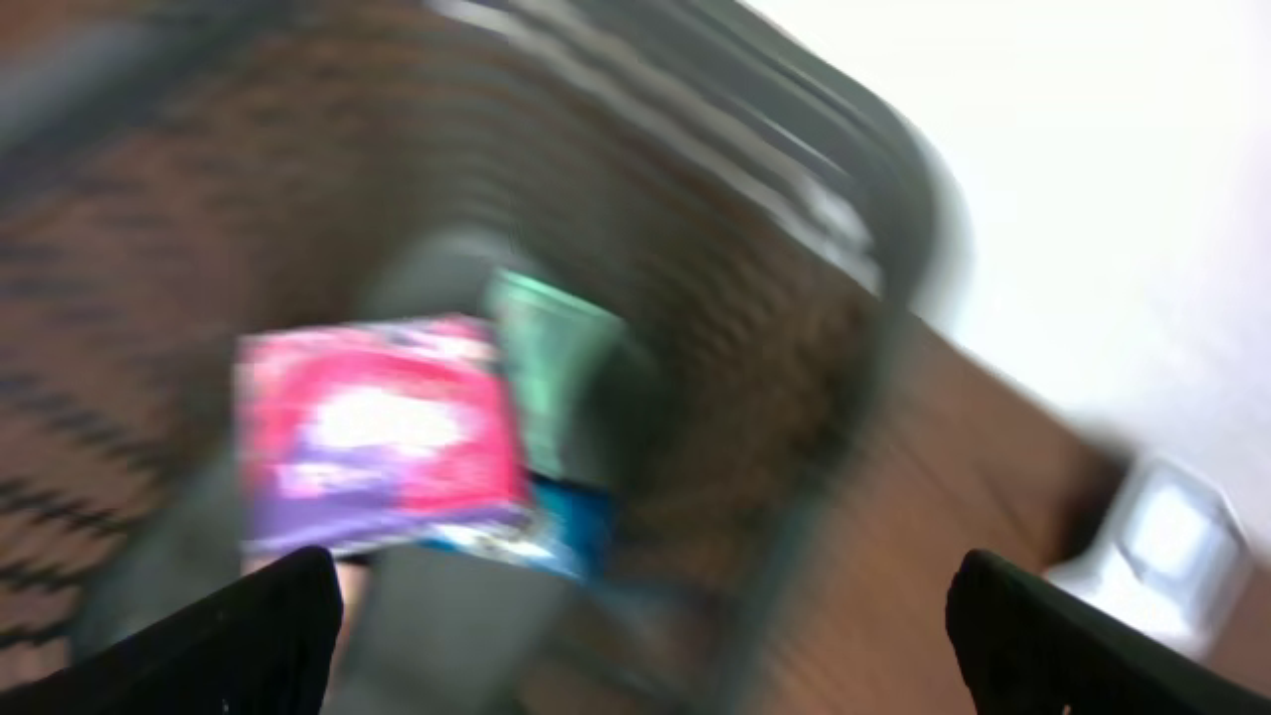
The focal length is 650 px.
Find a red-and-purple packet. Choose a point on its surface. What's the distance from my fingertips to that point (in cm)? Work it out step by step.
Where the fingertips would meet: pixel (634, 587), depth ≈ 9.5 cm
Red-and-purple packet: pixel (378, 429), depth ≈ 34.2 cm
Forward = object depth - fingertip depth = 34.2 - 9.5 = 24.7 cm
Right of the fingertips ≈ -13.9 cm
Down from the fingertips ≈ 0.4 cm
Distance = sqrt(forward^2 + right^2 + down^2) = sqrt(24.7^2 + (-13.9)^2 + 0.4^2) = 28.3 cm
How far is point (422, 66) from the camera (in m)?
0.349
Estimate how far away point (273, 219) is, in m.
0.317
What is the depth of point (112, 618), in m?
0.348
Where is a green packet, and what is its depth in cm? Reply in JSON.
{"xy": [559, 334], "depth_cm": 45.1}
